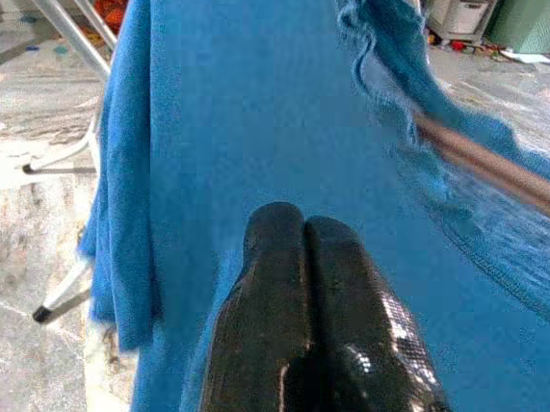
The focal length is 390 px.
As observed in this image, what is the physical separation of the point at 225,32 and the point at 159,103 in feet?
0.120

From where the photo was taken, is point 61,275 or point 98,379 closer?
point 98,379

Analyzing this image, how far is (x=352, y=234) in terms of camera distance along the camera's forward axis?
8.1 cm

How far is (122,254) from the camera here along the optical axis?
0.153m

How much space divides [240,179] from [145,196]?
3.7cm

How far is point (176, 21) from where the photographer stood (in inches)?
5.78

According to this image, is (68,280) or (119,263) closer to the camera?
(119,263)

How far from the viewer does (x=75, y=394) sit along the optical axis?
0.723m

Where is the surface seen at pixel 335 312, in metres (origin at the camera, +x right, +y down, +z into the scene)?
(0.009, 0.016, 0.060)

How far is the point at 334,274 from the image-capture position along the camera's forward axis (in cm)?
6.6

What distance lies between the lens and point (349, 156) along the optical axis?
5.29 inches

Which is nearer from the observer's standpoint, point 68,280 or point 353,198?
point 353,198

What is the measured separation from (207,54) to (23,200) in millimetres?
1092

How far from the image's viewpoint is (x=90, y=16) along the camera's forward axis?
34.23 inches

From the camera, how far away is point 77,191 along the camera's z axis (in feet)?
3.524

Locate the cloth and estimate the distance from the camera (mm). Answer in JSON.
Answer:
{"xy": [226, 98], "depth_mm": 151}

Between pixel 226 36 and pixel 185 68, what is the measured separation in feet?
0.065

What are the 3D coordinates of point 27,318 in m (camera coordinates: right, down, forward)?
(-0.514, 0.233, 0.811)
